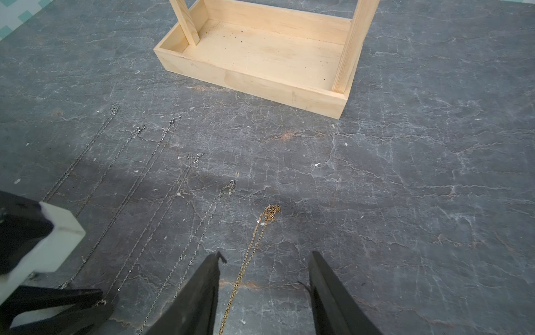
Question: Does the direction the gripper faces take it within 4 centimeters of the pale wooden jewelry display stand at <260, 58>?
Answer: No.

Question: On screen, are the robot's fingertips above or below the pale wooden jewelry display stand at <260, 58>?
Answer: Below.

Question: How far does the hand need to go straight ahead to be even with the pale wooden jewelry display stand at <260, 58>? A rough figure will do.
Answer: 12 inches.

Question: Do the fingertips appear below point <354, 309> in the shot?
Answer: No.

